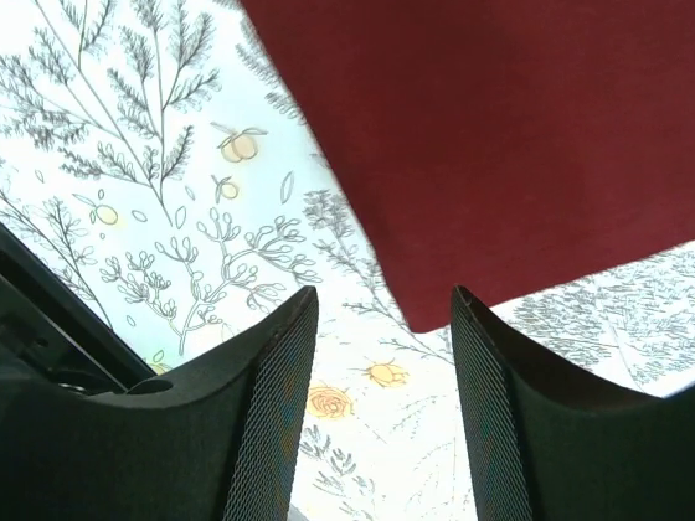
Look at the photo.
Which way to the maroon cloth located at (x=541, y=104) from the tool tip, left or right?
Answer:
Right
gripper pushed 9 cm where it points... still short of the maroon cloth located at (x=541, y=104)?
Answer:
No
